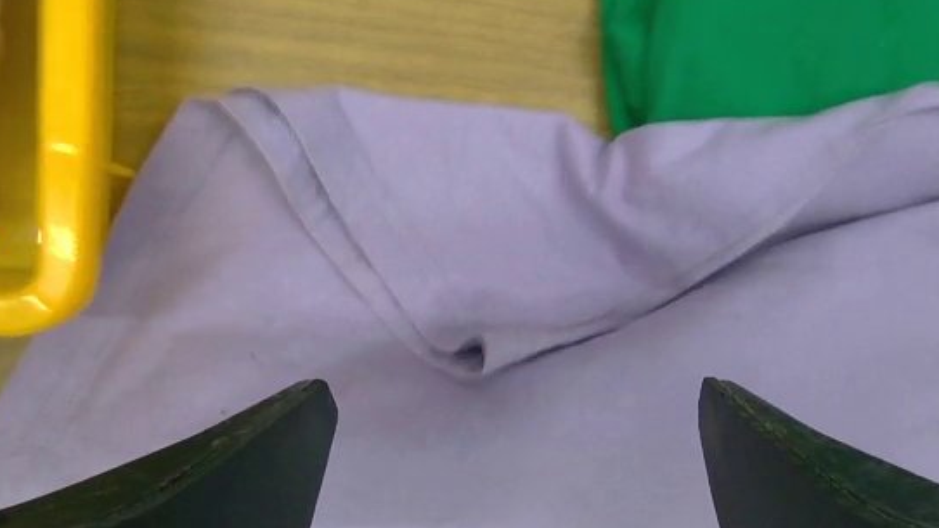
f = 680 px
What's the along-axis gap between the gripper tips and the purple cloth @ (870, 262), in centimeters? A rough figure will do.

13 centimeters.

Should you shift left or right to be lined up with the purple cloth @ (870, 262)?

Right.

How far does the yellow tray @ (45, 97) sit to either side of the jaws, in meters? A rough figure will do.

Left: 0.13 meters.

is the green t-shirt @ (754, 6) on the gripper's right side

Yes.

